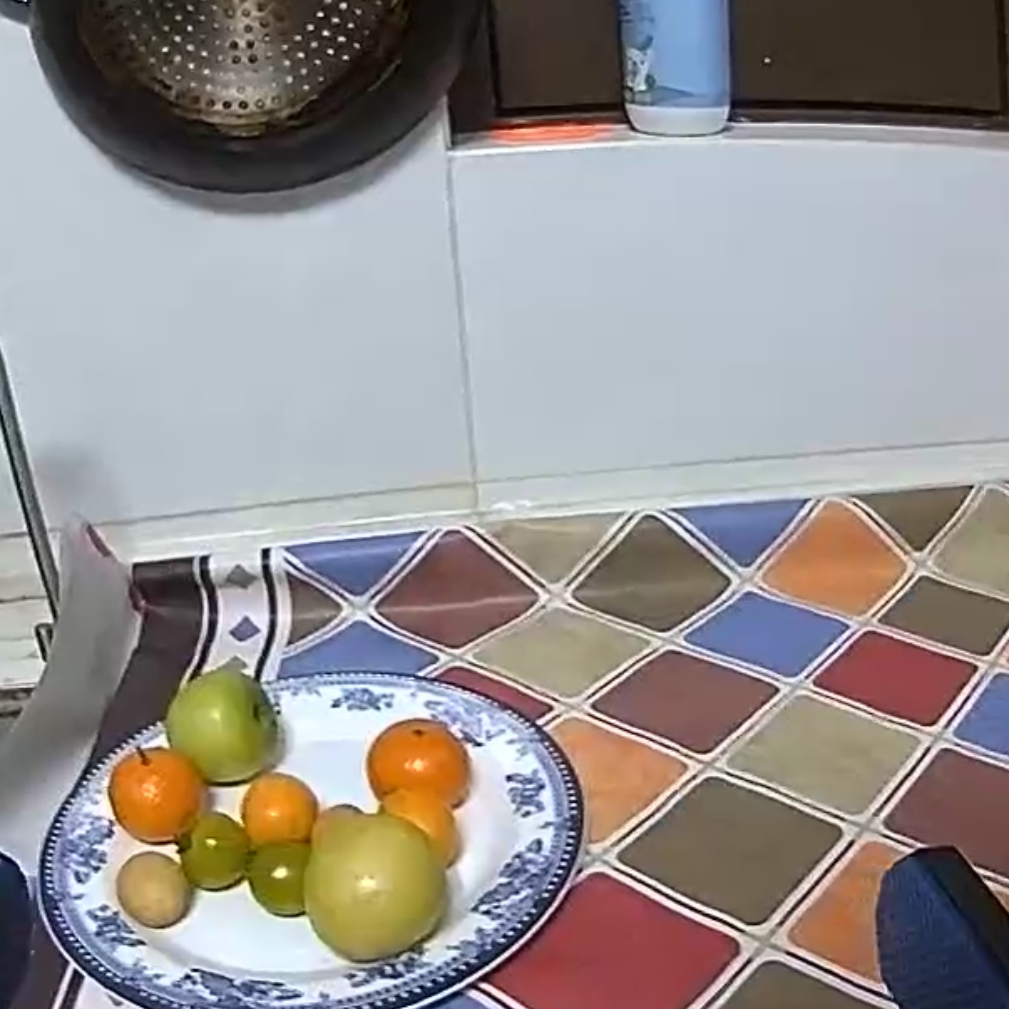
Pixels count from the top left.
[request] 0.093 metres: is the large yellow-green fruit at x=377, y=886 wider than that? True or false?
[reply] false
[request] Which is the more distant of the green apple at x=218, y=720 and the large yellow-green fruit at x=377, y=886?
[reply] green apple
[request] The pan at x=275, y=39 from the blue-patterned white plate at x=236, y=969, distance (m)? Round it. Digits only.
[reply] 0.40
